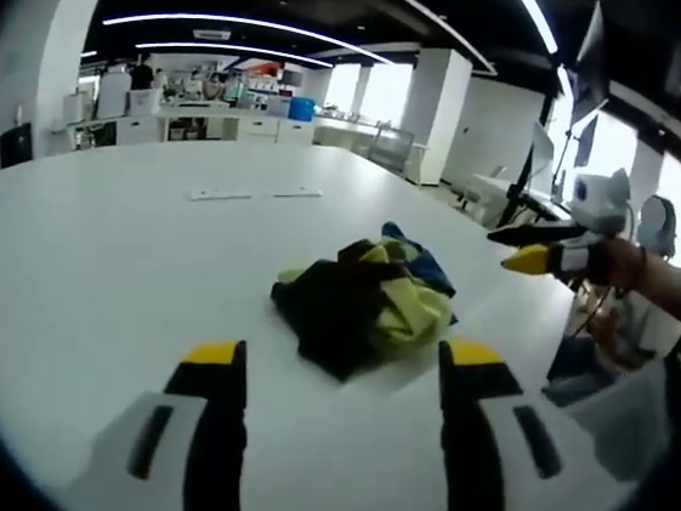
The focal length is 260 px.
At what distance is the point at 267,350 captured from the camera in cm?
21.7

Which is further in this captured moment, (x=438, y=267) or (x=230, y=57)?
(x=230, y=57)

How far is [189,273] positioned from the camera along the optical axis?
0.272 meters

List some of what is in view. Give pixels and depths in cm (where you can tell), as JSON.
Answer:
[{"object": "blue bin", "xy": [301, 108], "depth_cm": 233.6}, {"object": "white table", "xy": [90, 255]}, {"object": "crumpled garment", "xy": [367, 296], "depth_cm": 23.7}]

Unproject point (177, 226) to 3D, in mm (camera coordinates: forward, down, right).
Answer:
(344, -42, -256)

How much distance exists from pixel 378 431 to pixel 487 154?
16.762ft

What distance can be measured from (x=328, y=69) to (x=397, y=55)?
7.183ft

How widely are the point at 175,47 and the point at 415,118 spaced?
5654 mm

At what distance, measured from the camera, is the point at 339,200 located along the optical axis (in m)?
0.579

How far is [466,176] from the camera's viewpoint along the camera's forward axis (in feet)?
14.501

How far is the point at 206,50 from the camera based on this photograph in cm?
394.7

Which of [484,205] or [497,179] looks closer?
[484,205]

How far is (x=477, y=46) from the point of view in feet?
8.808

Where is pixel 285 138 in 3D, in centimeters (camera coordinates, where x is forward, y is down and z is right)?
(228.4, -112.9, -53.7)

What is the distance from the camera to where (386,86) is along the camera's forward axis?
464.2 centimetres

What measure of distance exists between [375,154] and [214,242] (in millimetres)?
2877

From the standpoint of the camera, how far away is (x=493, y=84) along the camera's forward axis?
345.4 cm

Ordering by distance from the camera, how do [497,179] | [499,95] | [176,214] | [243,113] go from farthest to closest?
[499,95]
[497,179]
[243,113]
[176,214]
